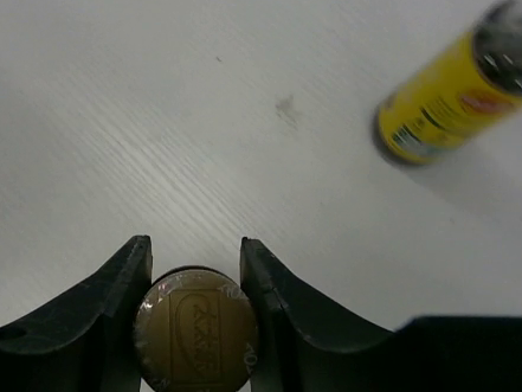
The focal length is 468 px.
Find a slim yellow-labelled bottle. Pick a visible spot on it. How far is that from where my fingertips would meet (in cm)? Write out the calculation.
Where the fingertips would meet: pixel (194, 247), depth ≈ 14.9 cm
Slim yellow-labelled bottle: pixel (197, 337), depth ≈ 9.7 cm
Forward = object depth - fingertip depth = 9.7 - 14.9 = -5.2 cm
Right of the fingertips ≈ 0.0 cm
Down from the fingertips ≈ 1.2 cm
Straight-line distance = √(forward² + right² + down²) = √((-5.2)² + 0.0² + 1.2²) = 5.3 cm
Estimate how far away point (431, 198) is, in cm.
25.3
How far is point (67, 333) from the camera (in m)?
0.074
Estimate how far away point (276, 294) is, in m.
0.095
